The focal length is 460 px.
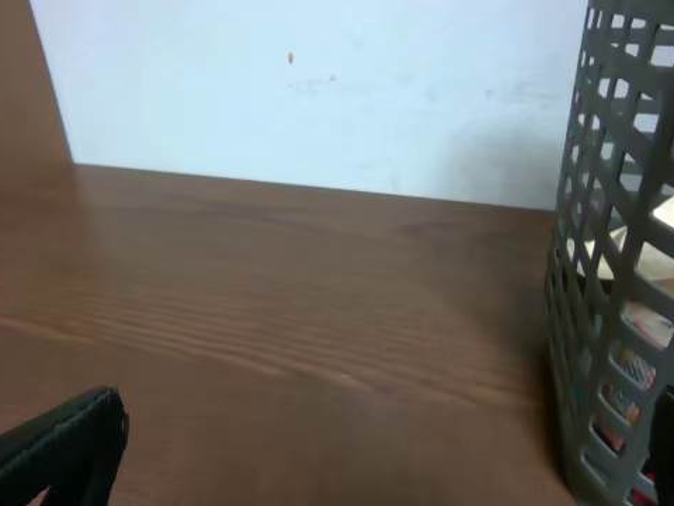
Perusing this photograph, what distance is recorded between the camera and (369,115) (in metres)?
0.583

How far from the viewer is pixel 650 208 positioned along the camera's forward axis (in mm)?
163

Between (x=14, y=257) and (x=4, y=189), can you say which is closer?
(x=14, y=257)

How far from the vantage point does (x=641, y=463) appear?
0.636 ft

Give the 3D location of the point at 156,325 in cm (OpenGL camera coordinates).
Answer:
(-15.0, -6.0, -38.2)

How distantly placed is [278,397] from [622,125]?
0.850 ft

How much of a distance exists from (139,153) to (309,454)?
55.4 centimetres

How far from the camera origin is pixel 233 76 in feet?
1.945

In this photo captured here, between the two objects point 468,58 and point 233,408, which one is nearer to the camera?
point 233,408

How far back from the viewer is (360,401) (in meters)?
0.318

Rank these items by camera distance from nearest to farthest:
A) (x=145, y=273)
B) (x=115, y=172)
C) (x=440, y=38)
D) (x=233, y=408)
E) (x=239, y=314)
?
(x=233, y=408)
(x=239, y=314)
(x=145, y=273)
(x=440, y=38)
(x=115, y=172)

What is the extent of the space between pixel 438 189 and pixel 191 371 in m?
0.408

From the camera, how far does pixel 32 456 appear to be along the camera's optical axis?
0.069 meters

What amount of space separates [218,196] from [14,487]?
0.570 meters

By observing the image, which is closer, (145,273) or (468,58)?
(145,273)

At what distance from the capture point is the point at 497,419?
0.305 m

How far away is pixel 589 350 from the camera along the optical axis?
0.223 meters

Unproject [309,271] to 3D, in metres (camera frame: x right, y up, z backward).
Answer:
(-0.027, -0.019, -0.458)

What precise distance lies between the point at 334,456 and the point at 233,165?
47.6 cm

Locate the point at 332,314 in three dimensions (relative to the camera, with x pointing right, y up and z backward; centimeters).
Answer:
(-0.4, -5.3, -40.0)

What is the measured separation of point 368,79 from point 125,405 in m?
0.443

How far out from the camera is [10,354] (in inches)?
13.73

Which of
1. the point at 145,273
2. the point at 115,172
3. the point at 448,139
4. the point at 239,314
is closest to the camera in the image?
the point at 239,314
